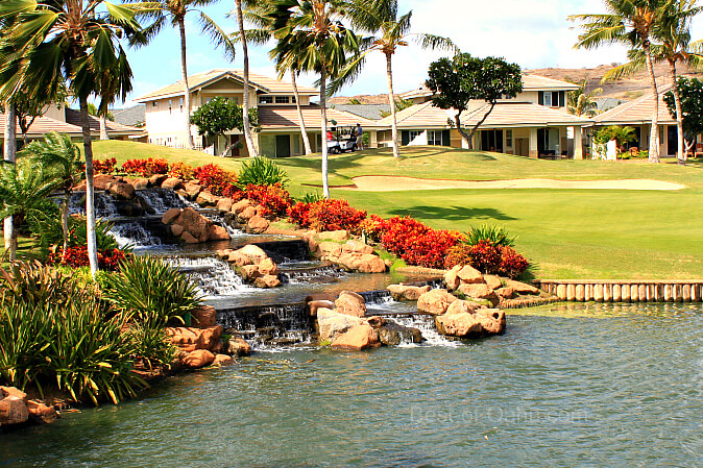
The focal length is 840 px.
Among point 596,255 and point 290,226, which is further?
point 290,226

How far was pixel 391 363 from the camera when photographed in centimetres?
1762

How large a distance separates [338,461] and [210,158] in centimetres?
3629

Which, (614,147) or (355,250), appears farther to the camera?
(614,147)

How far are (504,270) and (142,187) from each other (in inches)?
679

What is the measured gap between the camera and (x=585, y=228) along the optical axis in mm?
32034

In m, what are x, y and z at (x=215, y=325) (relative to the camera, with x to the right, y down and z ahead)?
(-3.10, 2.09, 19.28)

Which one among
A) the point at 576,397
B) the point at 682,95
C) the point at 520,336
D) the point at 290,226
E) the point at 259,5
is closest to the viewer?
the point at 576,397

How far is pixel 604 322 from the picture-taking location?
20775mm

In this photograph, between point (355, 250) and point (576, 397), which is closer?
point (576, 397)

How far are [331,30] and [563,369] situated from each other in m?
20.9

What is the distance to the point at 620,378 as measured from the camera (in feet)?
51.2

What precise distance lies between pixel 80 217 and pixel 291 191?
502 inches

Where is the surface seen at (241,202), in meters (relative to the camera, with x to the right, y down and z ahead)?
(-4.39, -1.24, 34.03)

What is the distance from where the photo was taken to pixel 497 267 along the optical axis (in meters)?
25.2

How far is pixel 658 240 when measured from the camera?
94.8 ft

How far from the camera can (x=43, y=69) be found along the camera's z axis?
18564 mm

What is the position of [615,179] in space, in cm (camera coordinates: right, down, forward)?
(1603, -329, 5086)

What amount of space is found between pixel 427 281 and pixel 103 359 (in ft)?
36.5

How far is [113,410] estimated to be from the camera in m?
14.9

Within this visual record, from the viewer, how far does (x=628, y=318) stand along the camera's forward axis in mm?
21175

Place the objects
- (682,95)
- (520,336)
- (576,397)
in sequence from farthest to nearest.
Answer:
(682,95) > (520,336) > (576,397)

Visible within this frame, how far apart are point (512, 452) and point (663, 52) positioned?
179ft
